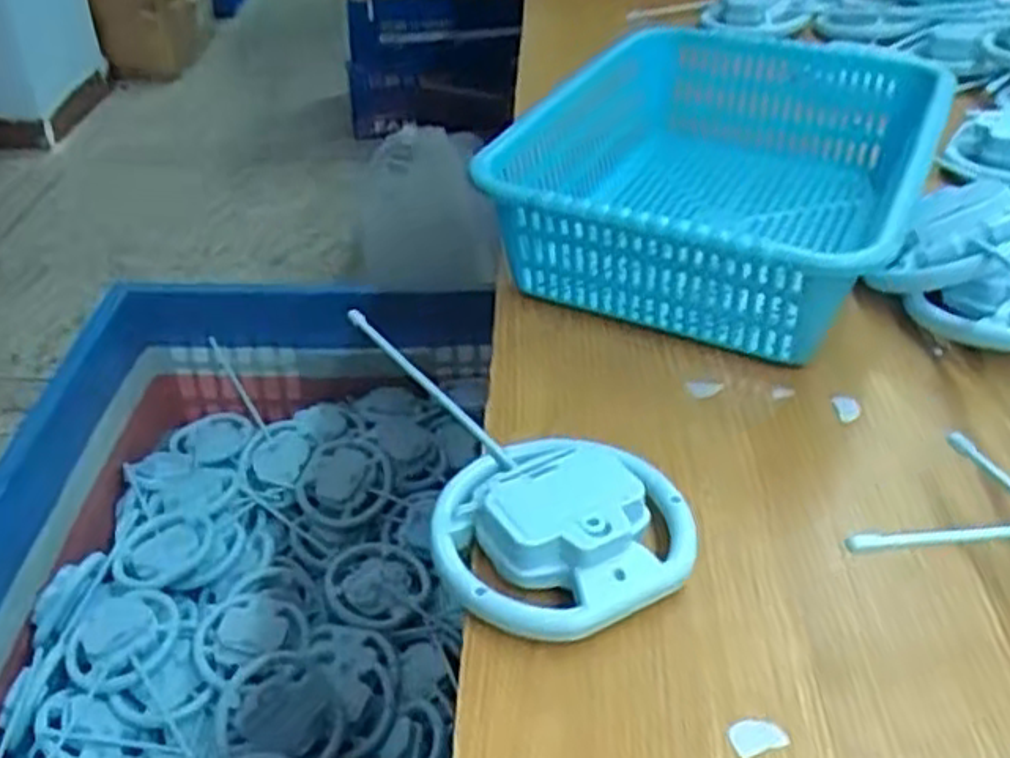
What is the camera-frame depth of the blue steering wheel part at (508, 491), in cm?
42.0
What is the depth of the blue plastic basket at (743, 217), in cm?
60.7
